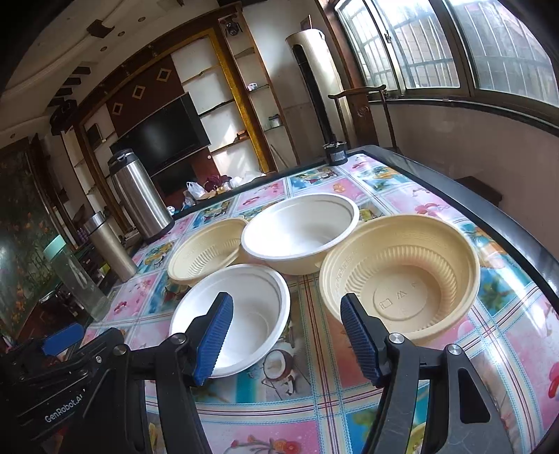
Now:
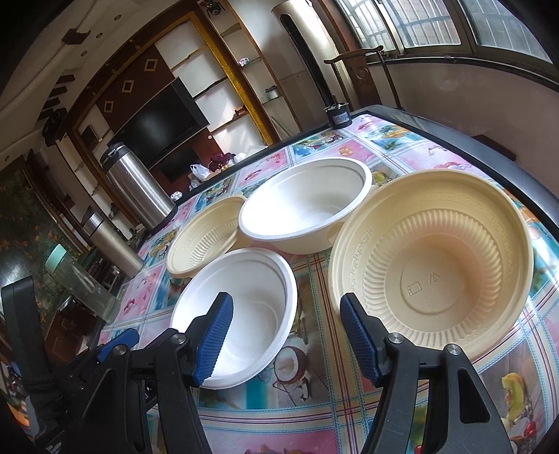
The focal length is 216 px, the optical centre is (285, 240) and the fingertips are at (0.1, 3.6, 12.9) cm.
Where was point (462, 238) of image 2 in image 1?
[427, 268]
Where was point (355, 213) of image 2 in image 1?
[341, 242]
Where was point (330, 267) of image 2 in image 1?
[317, 285]
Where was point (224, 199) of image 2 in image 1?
[225, 220]
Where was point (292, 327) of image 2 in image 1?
[282, 333]
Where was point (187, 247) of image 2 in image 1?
[186, 258]
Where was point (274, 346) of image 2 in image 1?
[263, 348]
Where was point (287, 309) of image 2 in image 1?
[280, 316]
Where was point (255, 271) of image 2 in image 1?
[252, 284]
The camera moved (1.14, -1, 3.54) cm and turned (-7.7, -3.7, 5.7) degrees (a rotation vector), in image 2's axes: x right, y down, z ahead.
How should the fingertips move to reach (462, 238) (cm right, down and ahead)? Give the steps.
Match in image 1: (427, 268)
Lens distortion: too large to triangulate
Estimated depth: about 13.0 cm
Right of the camera: about 14.3 cm
Down from the camera: about -0.2 cm
Offset = (right, down, depth) - fingertips = (14.3, -0.2, 13.0) - (0.1, 3.6, 12.9) = (14.2, -3.8, 0.1) cm
Between the fingers? no
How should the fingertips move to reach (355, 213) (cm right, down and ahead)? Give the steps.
Match in image 1: (341, 242)
Lens distortion: small
Corrected for the turn = (341, 242) rotated by (7.7, 3.7, -5.7) degrees = (355, 206)
Parallax in y = 206 - 213 = -7 px, too small to triangulate
Estimated depth: about 16.2 cm
Right of the camera: about 5.5 cm
Down from the camera: about -2.1 cm
Offset = (right, down, depth) - fingertips = (5.5, -2.1, 16.2) - (0.1, 3.6, 12.9) = (5.4, -5.7, 3.3) cm
Between the fingers? no
